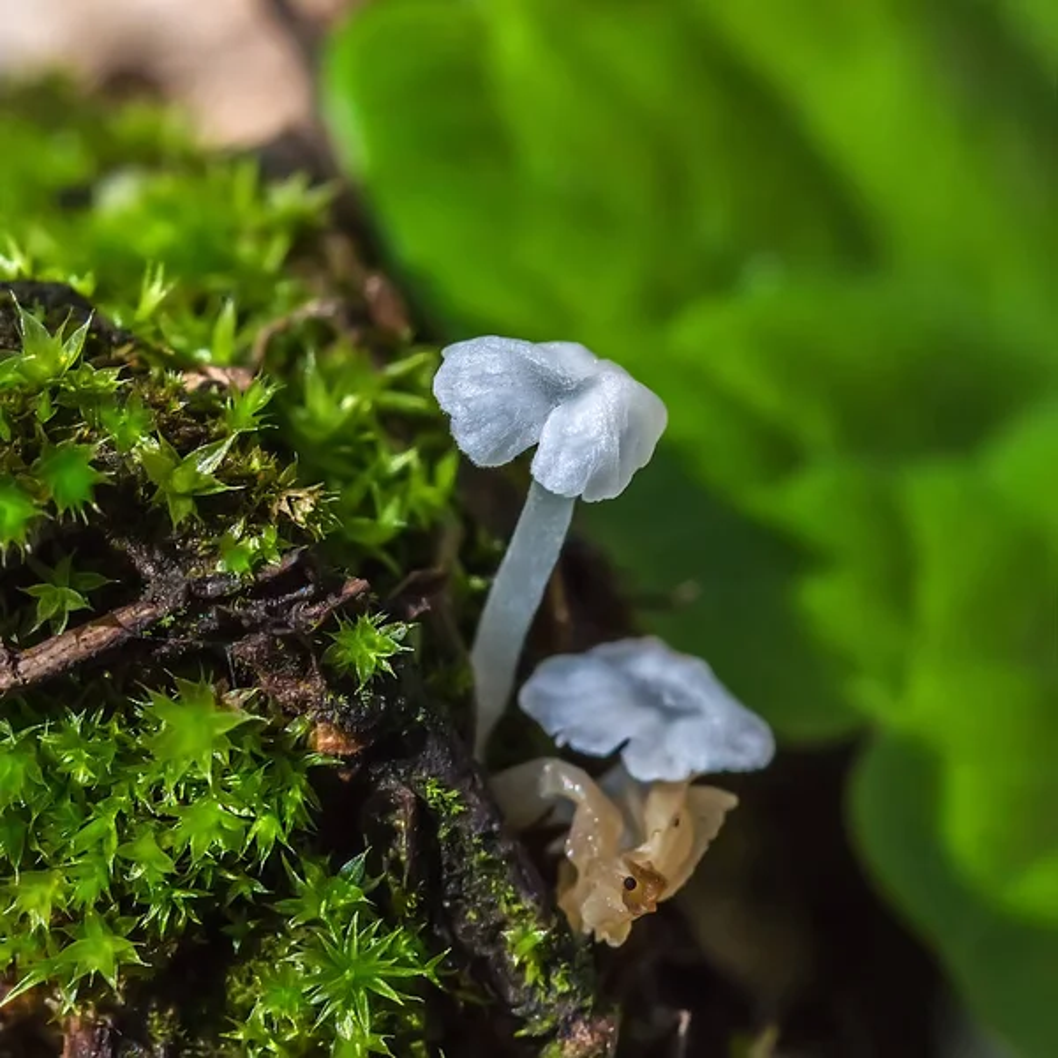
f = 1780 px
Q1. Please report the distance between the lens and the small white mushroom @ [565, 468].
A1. About 56 millimetres.

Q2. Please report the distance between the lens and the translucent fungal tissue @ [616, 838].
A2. About 62 millimetres.

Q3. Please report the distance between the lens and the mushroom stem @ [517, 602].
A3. About 63 millimetres.

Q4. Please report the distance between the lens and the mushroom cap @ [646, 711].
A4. About 63 millimetres.

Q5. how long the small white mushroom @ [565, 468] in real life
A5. About 13 millimetres.

